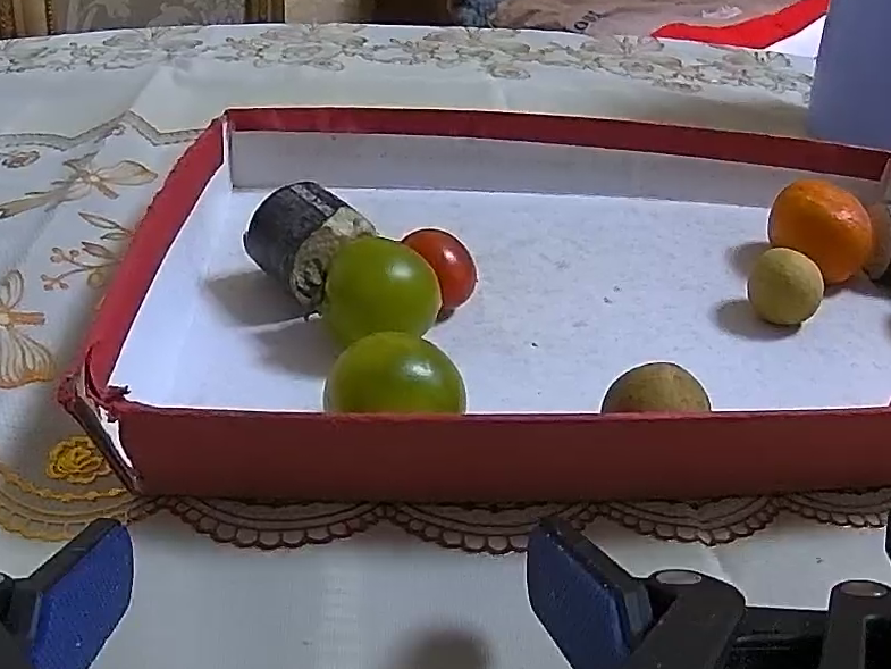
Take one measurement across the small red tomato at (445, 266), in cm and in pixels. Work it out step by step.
True span ≈ 2.6 cm
Edge pixels: (427, 228), (463, 303)
Span in pixels = √((463 - 427)² + (303 - 228)²) = 83 px
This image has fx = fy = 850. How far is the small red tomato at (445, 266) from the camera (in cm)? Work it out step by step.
Distance from the camera = focal length · true span / span in pixels = 850 · 2.6 / 83 = 26.6 cm
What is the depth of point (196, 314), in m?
0.267
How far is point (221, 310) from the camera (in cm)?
27.0
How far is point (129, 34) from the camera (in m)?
0.609
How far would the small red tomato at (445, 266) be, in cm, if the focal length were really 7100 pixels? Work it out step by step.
Distance from the camera = focal length · true span / span in pixels = 7100 · 2.6 / 83 = 222.4 cm
